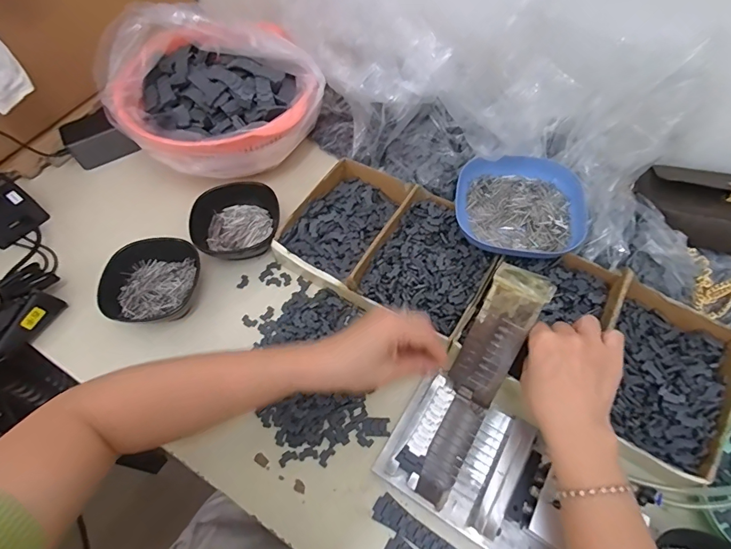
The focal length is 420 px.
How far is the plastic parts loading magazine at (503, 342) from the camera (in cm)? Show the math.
Edge pixels: (532, 272), (460, 395)
Physical size ≈ 13.9 cm
Apparent size = sqrt((532 - 460)^2 + (395 - 272)^2) = 143 px
Depth = focal length * physical size / apparent size = 420 * 13.9 / 143 = 40.8 cm
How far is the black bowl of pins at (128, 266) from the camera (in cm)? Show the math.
Edge pixels: (98, 282), (198, 282)
Physical size ≈ 11.9 cm
Apparent size = 198 - 98 = 100 px
Depth = focal length * physical size / apparent size = 420 * 11.9 / 100 = 50.0 cm
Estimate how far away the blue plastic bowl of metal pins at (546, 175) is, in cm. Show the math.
Edge pixels: (455, 211), (588, 211)
Physical size ≈ 15.6 cm
Apparent size = 588 - 455 = 133 px
Depth = focal length * physical size / apparent size = 420 * 15.6 / 133 = 49.3 cm
